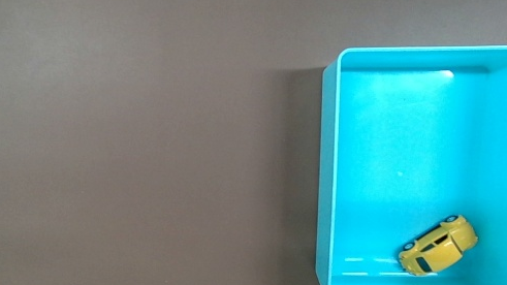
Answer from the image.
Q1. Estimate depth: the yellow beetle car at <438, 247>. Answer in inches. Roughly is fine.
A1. Depth: 21in.

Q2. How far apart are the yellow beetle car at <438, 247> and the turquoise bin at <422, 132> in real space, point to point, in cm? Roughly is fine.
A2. 16cm

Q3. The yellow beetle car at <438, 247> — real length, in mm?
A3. Somewhere around 103mm.

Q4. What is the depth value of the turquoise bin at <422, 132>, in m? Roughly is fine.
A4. 0.55m.

